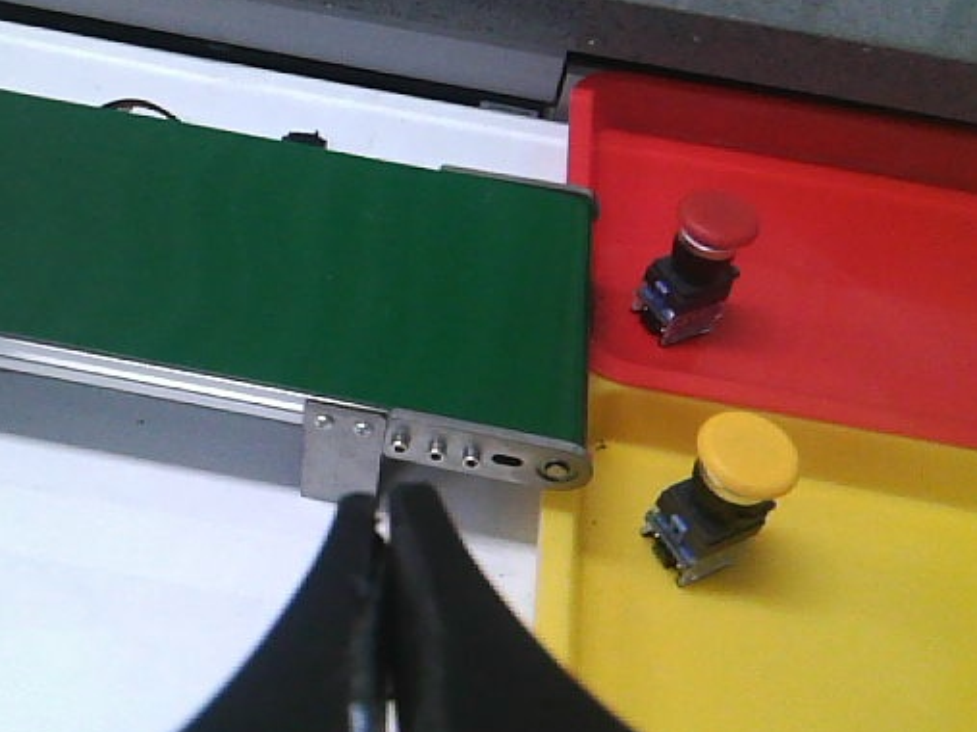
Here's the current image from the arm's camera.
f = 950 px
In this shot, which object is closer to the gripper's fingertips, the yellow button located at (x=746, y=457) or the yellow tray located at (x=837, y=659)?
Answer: The yellow button
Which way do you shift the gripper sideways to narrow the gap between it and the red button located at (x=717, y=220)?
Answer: Right
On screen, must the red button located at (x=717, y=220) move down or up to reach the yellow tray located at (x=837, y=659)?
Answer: Down
